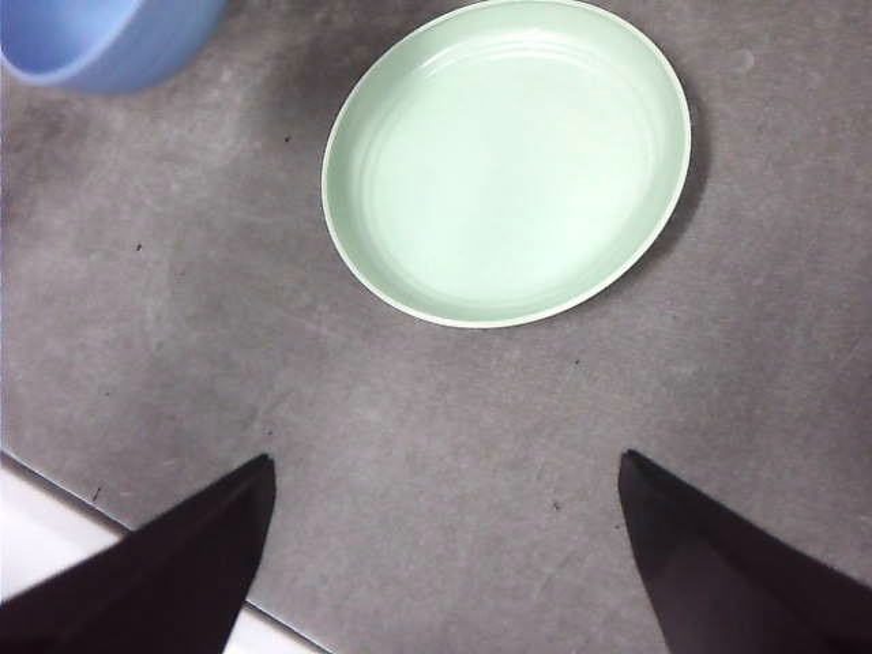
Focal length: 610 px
Looking down the gripper's axis, the fingertips are behind the blue bowl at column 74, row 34 by 10 inches.
Seen from the wrist camera, the blue bowl is offset from the fingertips by 8 inches left.
The forward offset of the green plate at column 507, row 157 from the gripper's fingertips along the approach axis is 11 inches.
The green plate is positioned to the gripper's right.
